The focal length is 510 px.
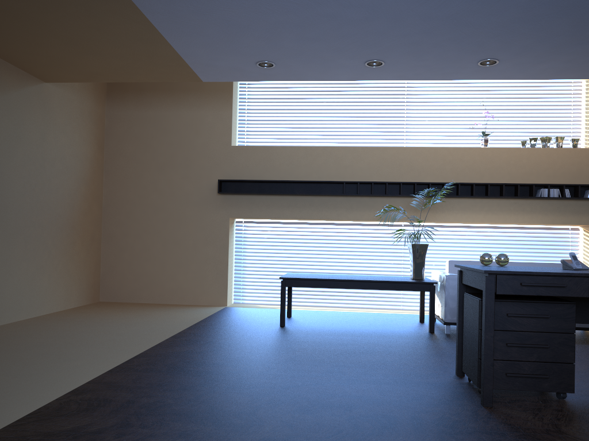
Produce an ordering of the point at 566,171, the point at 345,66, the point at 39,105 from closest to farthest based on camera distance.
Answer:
the point at 345,66 → the point at 39,105 → the point at 566,171

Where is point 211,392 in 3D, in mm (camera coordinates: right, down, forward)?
(-563, 1084, 3481)

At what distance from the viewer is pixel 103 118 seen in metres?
8.19

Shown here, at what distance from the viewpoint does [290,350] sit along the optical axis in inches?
192

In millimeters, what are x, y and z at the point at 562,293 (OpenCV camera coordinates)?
(1713, 380, 3263)

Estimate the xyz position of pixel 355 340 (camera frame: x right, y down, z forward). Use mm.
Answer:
(652, 1145, 5481)

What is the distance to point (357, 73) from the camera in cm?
595

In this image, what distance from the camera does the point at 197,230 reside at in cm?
809

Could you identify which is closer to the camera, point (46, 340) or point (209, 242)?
point (46, 340)

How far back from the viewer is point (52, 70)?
612 cm

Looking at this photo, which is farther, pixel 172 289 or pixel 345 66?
pixel 172 289

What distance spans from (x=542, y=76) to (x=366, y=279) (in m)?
3.12

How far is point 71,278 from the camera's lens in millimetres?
7357

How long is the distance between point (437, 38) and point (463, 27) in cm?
30

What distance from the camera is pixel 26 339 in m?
5.11

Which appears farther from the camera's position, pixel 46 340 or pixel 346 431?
pixel 46 340

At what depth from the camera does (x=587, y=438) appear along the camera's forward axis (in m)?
2.80

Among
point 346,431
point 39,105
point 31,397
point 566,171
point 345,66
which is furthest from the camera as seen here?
point 566,171

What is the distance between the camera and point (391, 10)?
170 inches

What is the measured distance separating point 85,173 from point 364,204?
4.25 m

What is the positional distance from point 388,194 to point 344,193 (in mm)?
649

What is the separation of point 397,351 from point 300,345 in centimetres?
96

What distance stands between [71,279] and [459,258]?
5.85 m
